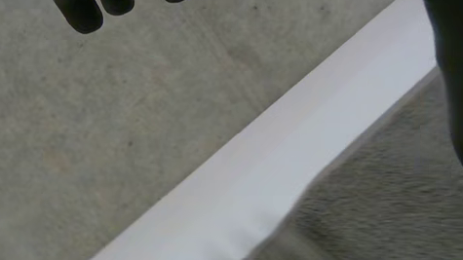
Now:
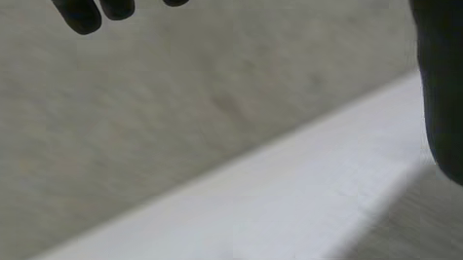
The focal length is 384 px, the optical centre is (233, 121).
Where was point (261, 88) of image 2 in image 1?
[273, 29]
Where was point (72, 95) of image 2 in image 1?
[87, 79]
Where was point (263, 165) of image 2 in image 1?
[302, 97]
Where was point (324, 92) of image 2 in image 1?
[334, 20]
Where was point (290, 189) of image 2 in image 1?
[346, 101]
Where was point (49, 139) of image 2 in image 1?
[75, 130]
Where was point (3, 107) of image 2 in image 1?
[19, 107]
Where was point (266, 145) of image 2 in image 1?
[295, 83]
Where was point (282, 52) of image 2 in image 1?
out of view
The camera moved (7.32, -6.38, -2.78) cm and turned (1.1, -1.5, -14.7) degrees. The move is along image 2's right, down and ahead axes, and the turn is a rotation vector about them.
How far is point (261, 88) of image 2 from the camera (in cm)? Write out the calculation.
In image 1: (273, 29)
Lens distortion: small
Without the rotation = (273, 29) rotated by (-1.1, 1.5, 14.7) degrees = (304, 51)
Parallax in x = 304 − 261 = 43 px
Pixels from centre = 304 − 233 = 71 px
Depth = (focal length × move right − pixels from centre × move ahead) ÷ parallax = (384 × 7.32 − 71 × (-2.78)) ÷ 43 = (2810.88 − (-197.38)) ÷ 43 = 3008.26 ÷ 43 = 70.0 cm
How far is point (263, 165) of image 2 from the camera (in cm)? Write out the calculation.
In image 1: (302, 97)
Lens distortion: small
Without the rotation = (302, 97) rotated by (-1.1, 1.5, 14.7) degrees = (315, 124)
Parallax in x = 315 − 263 = 52 px
Pixels from centre = 315 − 233 = 82 px
Depth = (focal length × move right − pixels from centre × move ahead) ÷ parallax = (384 × 7.32 − 82 × (-2.78)) ÷ 52 = (2810.88 − (-227.96)) ÷ 52 = 3038.84 ÷ 52 = 58.4 cm
